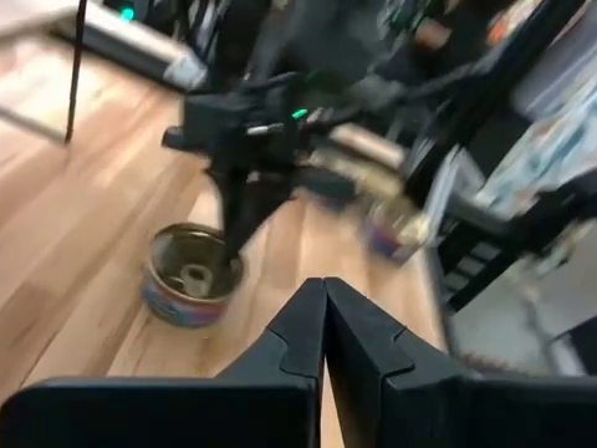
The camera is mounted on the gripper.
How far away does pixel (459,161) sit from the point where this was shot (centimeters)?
In this image, the depth of pixel (459,161) is roughly 63.0 centimeters.

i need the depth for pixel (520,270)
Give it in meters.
The range from the camera to pixel (520,270) is 2.563 meters.

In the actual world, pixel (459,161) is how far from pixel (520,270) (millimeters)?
Pixel (459,161) and pixel (520,270) are 2285 millimeters apart.

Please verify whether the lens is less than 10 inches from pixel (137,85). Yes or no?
No

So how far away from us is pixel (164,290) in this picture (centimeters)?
In this image, the depth of pixel (164,290) is roughly 31.0 centimeters.

